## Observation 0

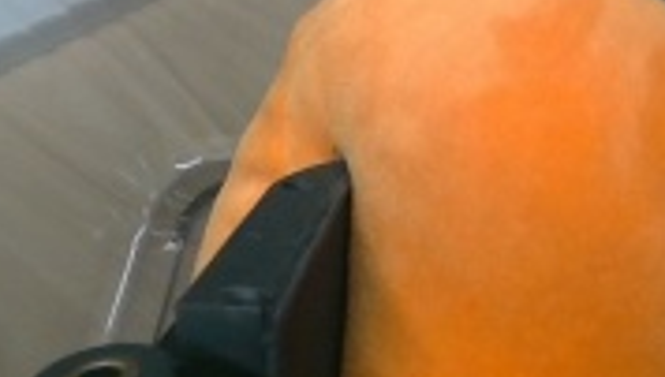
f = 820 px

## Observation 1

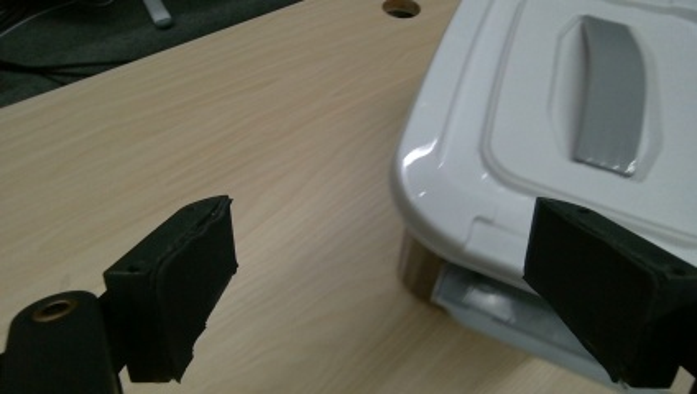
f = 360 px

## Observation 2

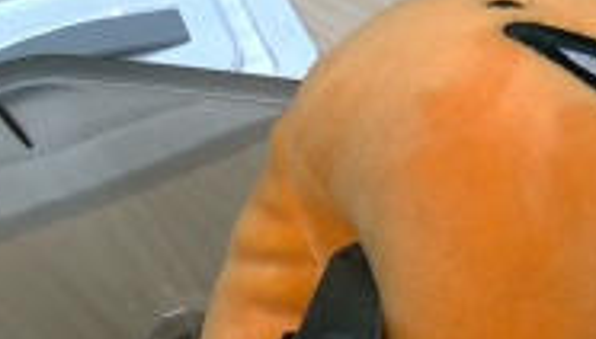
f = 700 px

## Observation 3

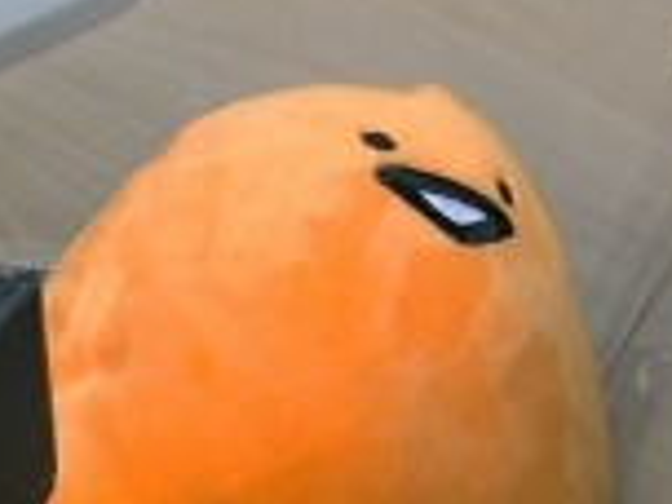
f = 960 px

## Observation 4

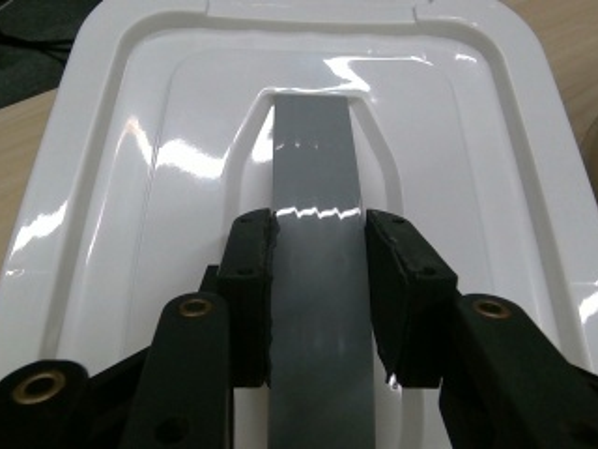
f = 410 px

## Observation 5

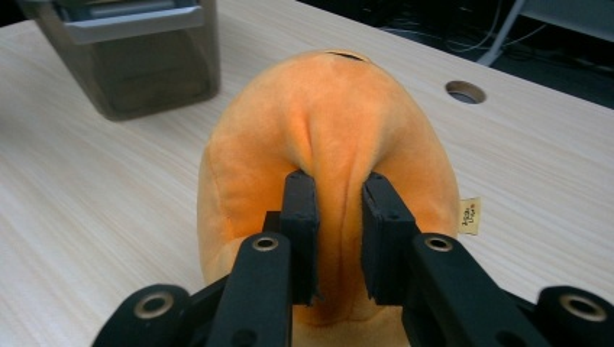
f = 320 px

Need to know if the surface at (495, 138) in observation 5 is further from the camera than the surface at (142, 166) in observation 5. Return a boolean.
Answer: True
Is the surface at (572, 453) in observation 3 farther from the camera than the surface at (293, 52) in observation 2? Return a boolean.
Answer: False
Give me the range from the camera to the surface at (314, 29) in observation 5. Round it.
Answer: Around 0.48 meters
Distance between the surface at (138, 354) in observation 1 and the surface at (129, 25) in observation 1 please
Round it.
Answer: Around 1.83 meters
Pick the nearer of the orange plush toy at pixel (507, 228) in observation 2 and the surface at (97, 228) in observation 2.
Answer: The orange plush toy at pixel (507, 228) in observation 2
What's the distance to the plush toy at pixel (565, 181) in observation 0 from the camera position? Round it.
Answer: Around 0.08 meters
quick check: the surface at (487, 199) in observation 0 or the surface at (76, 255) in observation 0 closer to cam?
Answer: The surface at (487, 199) in observation 0
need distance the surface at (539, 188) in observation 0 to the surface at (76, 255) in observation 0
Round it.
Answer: Around 0.22 meters
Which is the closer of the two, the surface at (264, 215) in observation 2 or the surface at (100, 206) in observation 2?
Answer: The surface at (264, 215) in observation 2
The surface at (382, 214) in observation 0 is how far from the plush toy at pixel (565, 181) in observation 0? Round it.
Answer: Around 0.02 meters
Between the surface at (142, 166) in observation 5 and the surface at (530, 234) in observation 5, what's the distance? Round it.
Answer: Around 0.33 meters
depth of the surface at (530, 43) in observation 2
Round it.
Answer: Around 0.08 meters
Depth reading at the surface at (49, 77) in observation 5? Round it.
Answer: Around 0.36 meters
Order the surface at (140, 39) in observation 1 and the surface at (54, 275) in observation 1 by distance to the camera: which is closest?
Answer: The surface at (54, 275) in observation 1
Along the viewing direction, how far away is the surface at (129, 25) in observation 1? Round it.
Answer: Around 1.48 meters
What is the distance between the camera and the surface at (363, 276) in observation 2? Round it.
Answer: Around 0.09 meters
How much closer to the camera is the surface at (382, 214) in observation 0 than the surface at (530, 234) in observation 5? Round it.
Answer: 0.16 meters
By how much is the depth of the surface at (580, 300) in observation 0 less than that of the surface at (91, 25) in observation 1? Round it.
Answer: 1.39 meters
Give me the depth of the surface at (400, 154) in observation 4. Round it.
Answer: Around 0.12 meters
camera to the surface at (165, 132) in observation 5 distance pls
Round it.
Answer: Around 0.31 meters
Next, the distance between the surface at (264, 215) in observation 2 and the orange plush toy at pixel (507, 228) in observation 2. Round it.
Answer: Around 0.05 meters
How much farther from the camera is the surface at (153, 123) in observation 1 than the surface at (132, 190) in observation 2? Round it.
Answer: 0.08 meters
